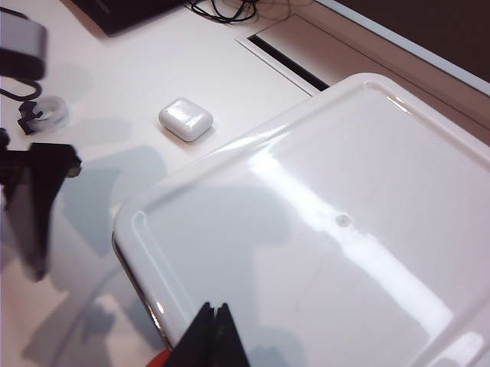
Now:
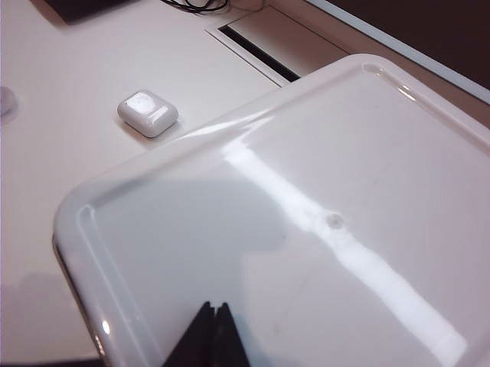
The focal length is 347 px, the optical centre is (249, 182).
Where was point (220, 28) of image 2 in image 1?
[249, 38]
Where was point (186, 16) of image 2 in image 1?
[217, 26]
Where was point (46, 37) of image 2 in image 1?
[90, 49]
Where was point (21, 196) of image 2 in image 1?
[78, 194]
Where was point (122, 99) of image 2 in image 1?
[163, 106]
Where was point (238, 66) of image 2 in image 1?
[266, 73]
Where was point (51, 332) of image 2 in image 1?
[109, 312]
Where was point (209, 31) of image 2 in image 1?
[239, 41]
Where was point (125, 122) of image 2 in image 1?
[165, 128]
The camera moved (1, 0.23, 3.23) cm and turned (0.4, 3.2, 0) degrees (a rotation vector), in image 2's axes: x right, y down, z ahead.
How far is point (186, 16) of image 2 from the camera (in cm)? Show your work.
Same point in image 1: (217, 26)
Lens distortion: small
With the camera's turn undone = (217, 26) rotated by (-0.4, -3.2, 0) degrees = (197, 28)
Shift in y = 28 - 16 = 12 px
Pixels from centre = 28 - 182 = -154 px
Depth = (focal length · move down - pixels from centre · move ahead) / shift = (347 · 0.23 - (-154) · 3.23) / 12 = (79.81 - (-497.42)) / 12 = 577.23 / 12 = 48.1 cm
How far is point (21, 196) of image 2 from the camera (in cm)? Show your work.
Same point in image 1: (78, 194)
Lens distortion: small
With the camera's turn undone = (78, 194) rotated by (-0.4, -3.2, 0) degrees = (53, 197)
Shift in x = 53 - 21 = 32 px
Pixels from centre = 53 - 249 = -196 px
Depth = (focal length · move right - pixels from centre · move ahead) / shift = (347 · 1 - (-196) · 3.23) / 32 = (347 - (-633.08)) / 32 = 980.08 / 32 = 30.6 cm
